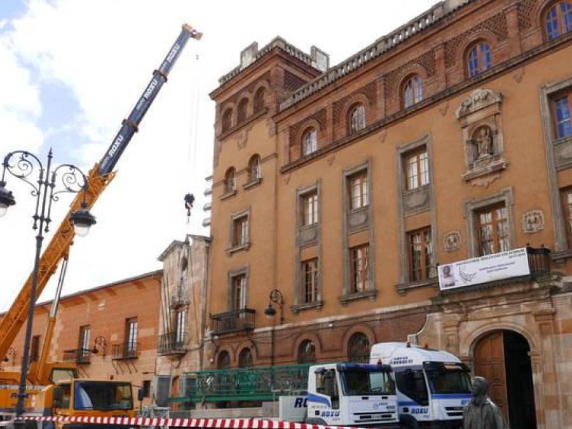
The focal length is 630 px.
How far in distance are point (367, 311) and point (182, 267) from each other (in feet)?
43.0

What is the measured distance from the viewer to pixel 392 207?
23172mm

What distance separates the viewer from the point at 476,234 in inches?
797

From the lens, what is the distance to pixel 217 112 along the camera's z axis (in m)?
34.1

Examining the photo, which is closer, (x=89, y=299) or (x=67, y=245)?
(x=67, y=245)

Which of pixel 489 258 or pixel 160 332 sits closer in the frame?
pixel 489 258

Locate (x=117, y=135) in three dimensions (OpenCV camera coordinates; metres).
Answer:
(-7.28, -3.45, 27.91)

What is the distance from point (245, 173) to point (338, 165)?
652cm

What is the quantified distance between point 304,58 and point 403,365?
19.2 metres

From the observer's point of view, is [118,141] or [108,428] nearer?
[108,428]

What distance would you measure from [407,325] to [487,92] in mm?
8213

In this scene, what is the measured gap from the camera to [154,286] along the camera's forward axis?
3449 cm

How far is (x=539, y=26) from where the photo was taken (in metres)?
19.7

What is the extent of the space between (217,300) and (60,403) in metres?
10.9

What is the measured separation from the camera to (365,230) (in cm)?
2403

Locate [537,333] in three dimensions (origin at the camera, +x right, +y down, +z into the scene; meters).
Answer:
(7.11, 3.37, 17.61)

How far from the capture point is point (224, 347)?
95.1 ft

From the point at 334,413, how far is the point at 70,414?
9025mm

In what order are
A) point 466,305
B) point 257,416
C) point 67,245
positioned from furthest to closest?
point 67,245, point 466,305, point 257,416

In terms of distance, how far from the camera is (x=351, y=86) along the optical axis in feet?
86.0

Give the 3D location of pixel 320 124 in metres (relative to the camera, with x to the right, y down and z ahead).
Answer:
(1.51, -3.93, 27.57)

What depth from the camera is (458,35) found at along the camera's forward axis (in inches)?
874

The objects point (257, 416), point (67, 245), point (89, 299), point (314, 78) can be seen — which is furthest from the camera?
point (89, 299)
